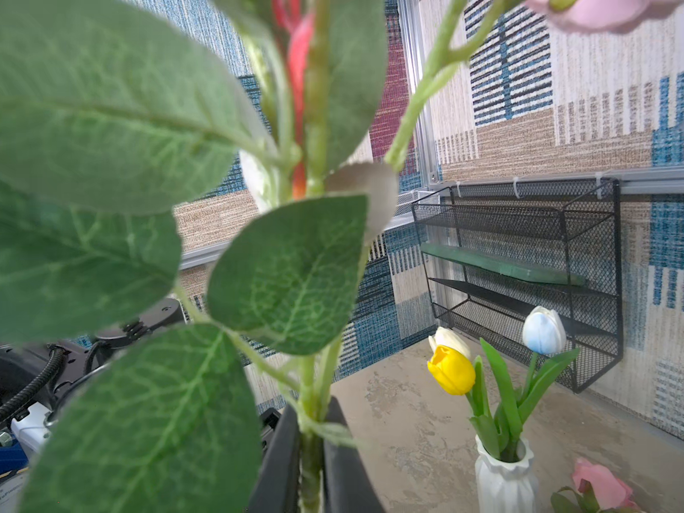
Query: With the gripper camera fixed, should the white tulip at (543, 330) be shifted right or left to centre it horizontally?
Result: left
Query: Hey, how would you shift the white tulip at (543, 330) so it ends up where the white ribbed vase at (506, 482) is? Use the camera's left/right, up/down and forward/back. Give it in cm.
Result: left 2.5 cm; down 15.3 cm; forward 1.7 cm
Query: Image-space vertical direction of the yellow tulip at (449, 366) relative to the white ribbed vase: up or down?
Result: up
